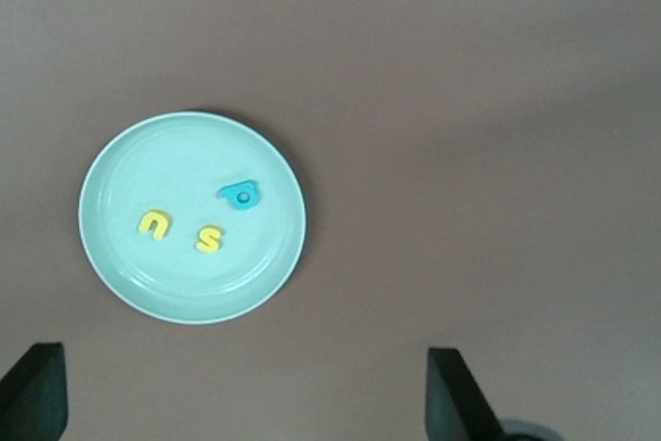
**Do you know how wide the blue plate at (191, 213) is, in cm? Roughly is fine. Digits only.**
20

